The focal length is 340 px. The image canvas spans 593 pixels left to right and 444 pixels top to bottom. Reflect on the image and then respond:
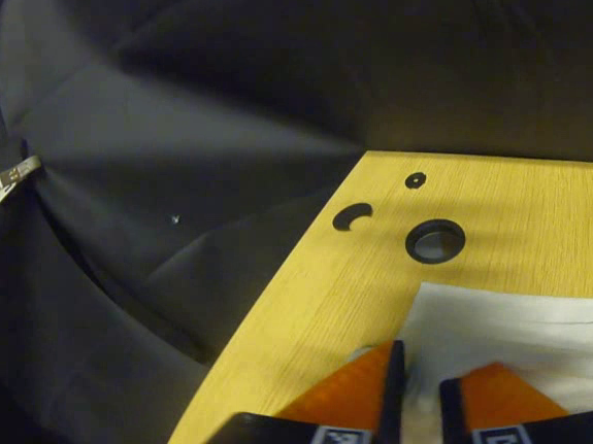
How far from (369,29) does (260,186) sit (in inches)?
12.33

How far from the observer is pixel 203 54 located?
0.321 m

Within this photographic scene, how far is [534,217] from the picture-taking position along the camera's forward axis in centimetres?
24.4

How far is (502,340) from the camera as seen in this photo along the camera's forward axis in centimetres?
18.0

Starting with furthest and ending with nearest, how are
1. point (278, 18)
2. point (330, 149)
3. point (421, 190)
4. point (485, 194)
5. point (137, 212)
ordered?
point (137, 212) → point (330, 149) → point (421, 190) → point (485, 194) → point (278, 18)

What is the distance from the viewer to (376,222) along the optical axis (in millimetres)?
336

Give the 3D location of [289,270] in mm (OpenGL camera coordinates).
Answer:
(-9, -55, -337)

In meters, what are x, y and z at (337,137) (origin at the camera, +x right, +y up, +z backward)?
(0.049, 0.122, -0.409)

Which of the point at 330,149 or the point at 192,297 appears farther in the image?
the point at 192,297

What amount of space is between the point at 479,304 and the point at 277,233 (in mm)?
370

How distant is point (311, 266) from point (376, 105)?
19.5 cm

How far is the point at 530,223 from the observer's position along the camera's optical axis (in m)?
0.243

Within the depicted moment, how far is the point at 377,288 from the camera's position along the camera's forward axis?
0.272 metres

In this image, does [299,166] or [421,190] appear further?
[299,166]

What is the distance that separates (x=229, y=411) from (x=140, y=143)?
39.7 cm

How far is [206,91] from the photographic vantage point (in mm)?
384

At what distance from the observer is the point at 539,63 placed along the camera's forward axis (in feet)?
0.534

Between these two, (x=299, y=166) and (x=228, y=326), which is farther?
(x=228, y=326)

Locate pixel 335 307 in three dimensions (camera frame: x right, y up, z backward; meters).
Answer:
(0.030, -0.084, -0.277)

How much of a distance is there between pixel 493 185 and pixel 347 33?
229 millimetres

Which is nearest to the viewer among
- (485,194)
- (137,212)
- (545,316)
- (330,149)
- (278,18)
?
(545,316)

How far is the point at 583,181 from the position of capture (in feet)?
0.782

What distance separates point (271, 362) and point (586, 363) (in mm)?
237
